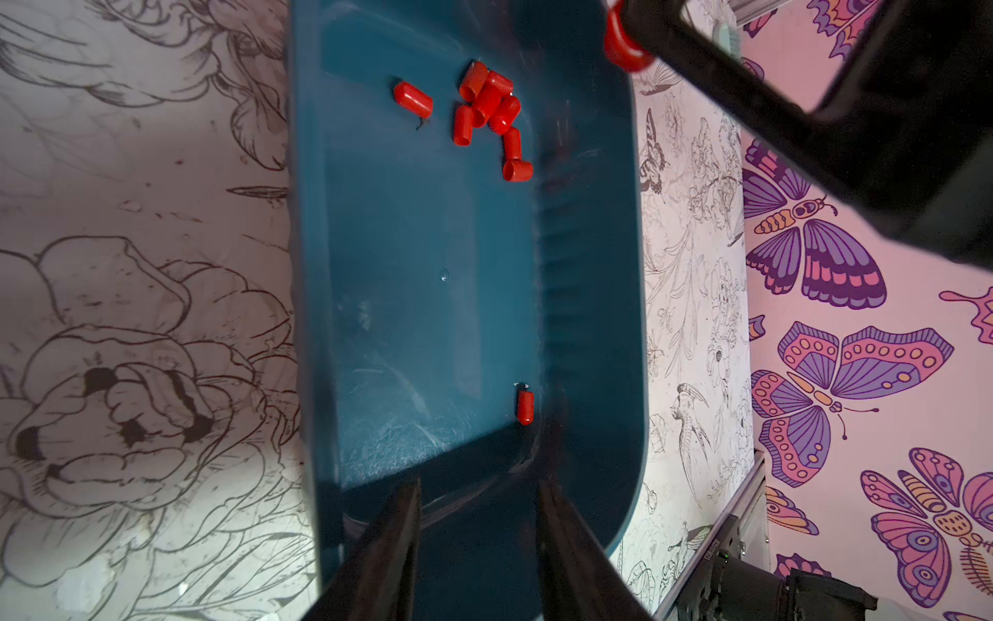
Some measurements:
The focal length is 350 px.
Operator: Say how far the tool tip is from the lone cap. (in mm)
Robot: Around 113 mm
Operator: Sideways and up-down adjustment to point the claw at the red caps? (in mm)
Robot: Right by 6 mm, up by 95 mm
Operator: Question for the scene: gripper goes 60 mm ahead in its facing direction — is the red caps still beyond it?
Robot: Yes
